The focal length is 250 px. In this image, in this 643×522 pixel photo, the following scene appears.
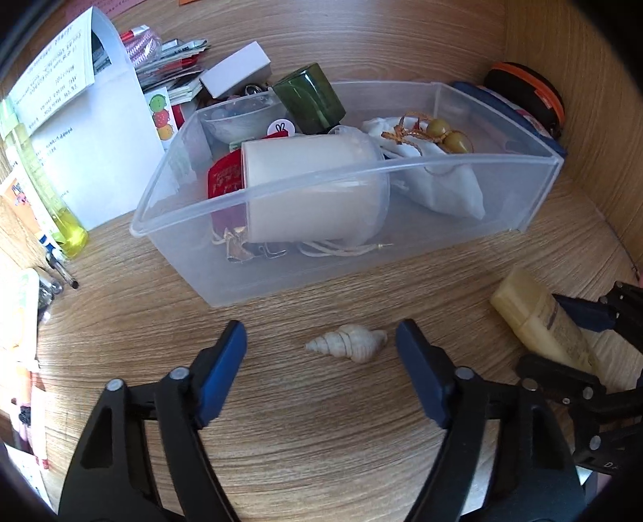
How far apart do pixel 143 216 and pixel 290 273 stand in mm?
77

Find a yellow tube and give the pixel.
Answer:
(44,192)

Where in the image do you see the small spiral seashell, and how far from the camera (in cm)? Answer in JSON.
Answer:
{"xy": [347, 343], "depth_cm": 10.6}

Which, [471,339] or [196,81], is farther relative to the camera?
[196,81]

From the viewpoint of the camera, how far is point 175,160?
0.12 m

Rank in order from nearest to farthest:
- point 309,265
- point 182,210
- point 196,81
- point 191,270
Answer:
point 182,210
point 191,270
point 309,265
point 196,81

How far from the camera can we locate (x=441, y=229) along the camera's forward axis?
0.433 feet

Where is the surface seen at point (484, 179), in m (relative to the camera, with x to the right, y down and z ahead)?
(0.084, -0.041, 0.102)

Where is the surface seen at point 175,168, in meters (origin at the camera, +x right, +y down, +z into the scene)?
(-0.085, -0.053, 0.118)

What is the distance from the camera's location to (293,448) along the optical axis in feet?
0.28

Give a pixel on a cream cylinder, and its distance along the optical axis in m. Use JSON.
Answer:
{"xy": [314, 188], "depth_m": 0.086}

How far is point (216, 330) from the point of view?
0.411 ft

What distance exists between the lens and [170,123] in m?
0.17

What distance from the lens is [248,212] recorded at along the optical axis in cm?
8.6

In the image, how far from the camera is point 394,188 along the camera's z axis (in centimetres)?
9.5

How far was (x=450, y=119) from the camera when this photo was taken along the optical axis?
0.665 feet

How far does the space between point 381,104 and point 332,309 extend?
7.90 inches

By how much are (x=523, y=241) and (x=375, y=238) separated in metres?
0.14

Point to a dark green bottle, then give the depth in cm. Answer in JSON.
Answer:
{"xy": [309, 105], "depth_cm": 16.0}

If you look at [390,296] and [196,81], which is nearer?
[390,296]

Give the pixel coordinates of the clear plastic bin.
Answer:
(539, 192)

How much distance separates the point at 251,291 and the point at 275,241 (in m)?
0.04
